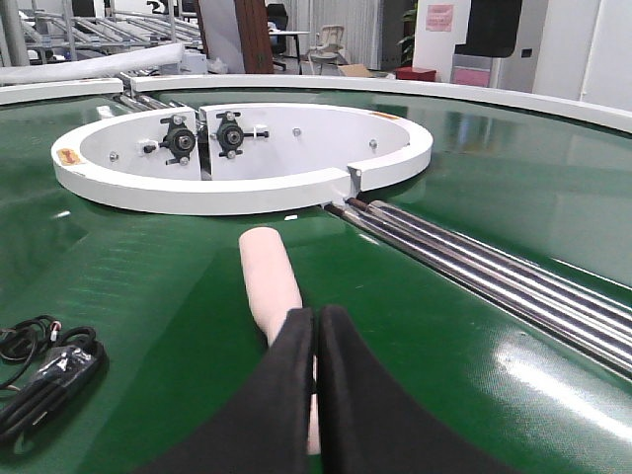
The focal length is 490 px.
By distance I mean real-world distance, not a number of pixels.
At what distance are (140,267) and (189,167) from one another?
23.76 inches

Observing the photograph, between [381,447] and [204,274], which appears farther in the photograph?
[204,274]

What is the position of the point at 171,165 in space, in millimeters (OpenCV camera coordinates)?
(-309, -120, 1040)

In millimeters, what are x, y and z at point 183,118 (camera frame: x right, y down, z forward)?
(-282, -217, 1033)

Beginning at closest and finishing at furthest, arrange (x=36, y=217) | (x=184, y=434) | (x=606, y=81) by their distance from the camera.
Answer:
(x=184, y=434) → (x=36, y=217) → (x=606, y=81)

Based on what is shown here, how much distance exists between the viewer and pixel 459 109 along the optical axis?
4.342ft

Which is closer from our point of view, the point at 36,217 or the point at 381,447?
the point at 381,447

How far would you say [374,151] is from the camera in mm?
1030

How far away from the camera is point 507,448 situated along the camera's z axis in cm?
29.9

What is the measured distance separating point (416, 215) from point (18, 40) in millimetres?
2272

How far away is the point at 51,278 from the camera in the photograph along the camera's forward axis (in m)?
0.47

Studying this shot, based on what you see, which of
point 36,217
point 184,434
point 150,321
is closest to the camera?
point 184,434

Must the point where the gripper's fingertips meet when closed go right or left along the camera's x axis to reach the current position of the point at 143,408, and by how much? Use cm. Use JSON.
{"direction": "left", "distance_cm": 11.5}

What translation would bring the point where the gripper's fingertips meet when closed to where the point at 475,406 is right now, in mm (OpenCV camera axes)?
(105, 93, 210)

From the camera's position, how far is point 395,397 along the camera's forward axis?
0.08 meters

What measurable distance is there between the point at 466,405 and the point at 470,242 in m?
0.27

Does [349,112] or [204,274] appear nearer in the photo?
[204,274]

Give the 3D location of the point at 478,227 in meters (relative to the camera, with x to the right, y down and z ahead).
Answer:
(0.198, 0.007, 0.606)

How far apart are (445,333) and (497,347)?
0.04 meters

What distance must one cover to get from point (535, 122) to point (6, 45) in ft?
7.23

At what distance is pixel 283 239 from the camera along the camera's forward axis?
22.17 inches

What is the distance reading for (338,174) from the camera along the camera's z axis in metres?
0.66

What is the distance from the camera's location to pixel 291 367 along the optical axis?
8.8 cm

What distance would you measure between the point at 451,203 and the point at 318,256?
0.25 metres

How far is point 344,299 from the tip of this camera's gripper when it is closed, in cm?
33.2

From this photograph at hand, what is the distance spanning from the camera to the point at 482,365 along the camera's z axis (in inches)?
14.47

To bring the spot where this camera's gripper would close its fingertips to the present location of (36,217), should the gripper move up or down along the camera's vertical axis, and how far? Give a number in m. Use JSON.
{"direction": "up", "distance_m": 0.035}
